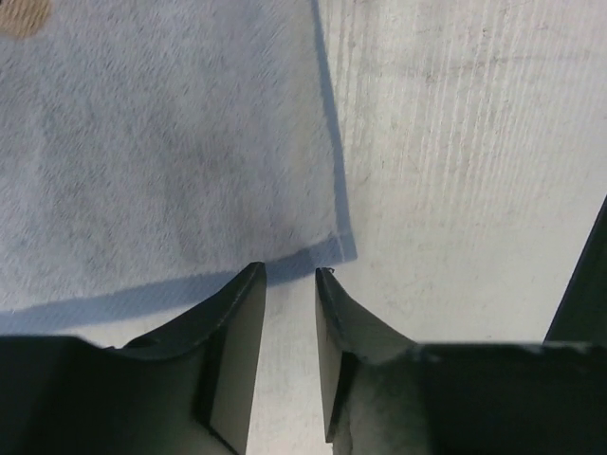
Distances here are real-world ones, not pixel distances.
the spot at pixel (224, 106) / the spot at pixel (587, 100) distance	15.1 cm.
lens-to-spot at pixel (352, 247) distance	16.7 cm.
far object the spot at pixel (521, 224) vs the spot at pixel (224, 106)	The spot at pixel (521, 224).
